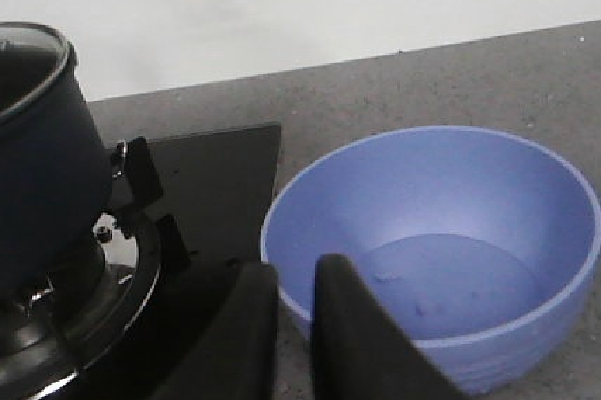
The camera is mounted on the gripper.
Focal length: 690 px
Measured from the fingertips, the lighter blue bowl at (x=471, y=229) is 28 cm away.
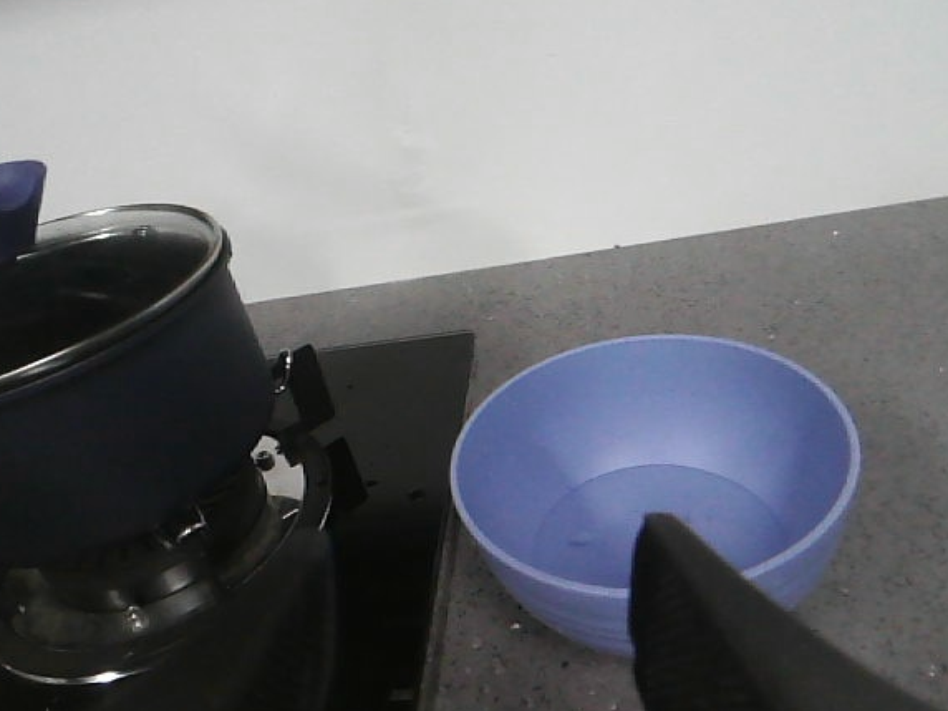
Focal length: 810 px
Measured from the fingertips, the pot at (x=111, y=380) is 23 cm away.
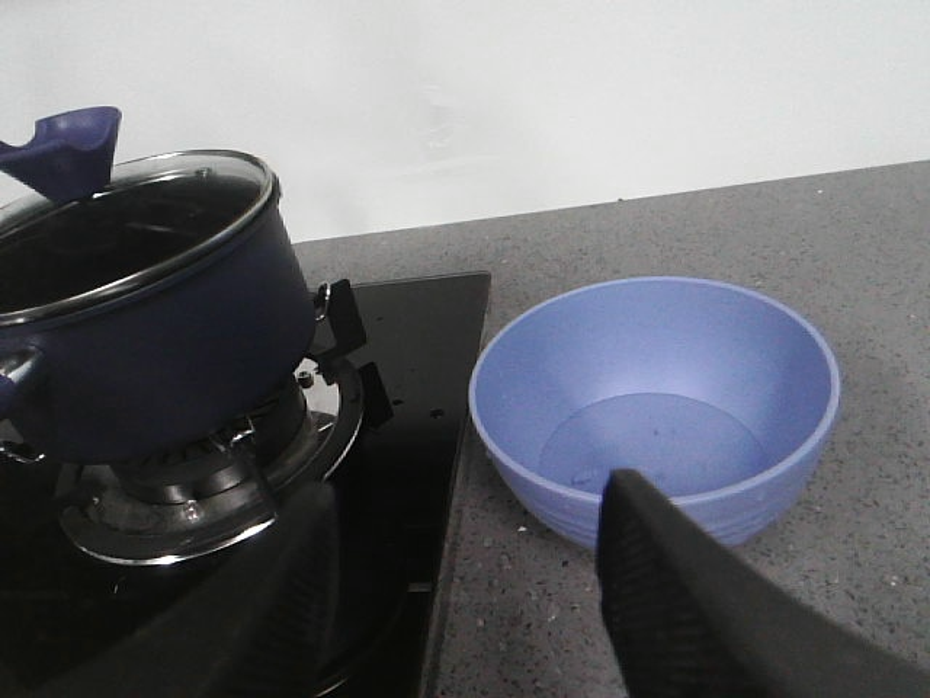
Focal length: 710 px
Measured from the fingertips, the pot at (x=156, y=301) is 22 cm away.
